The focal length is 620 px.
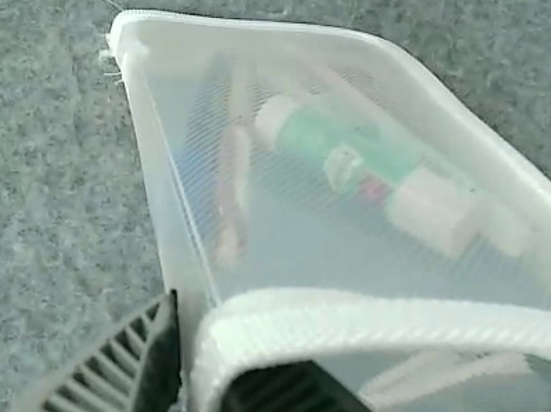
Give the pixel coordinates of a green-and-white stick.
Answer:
(362,163)

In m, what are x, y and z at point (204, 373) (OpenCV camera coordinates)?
(-0.013, 0.030, 0.110)

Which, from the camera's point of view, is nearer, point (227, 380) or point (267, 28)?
point (227, 380)

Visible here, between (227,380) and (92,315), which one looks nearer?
(227,380)

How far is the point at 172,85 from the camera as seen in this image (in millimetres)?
249

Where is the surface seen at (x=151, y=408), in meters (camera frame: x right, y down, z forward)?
(-0.022, 0.035, 0.106)

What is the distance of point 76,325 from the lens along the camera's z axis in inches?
10.03

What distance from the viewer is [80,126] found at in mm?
264

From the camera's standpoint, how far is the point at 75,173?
0.859 ft

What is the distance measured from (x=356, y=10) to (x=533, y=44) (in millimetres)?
79

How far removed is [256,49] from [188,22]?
0.030m

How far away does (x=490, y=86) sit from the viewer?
28.1cm

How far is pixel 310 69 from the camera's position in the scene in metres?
0.270

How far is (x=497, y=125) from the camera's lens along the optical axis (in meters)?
0.279

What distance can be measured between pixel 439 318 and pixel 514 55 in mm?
206

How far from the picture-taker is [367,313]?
11.2 cm
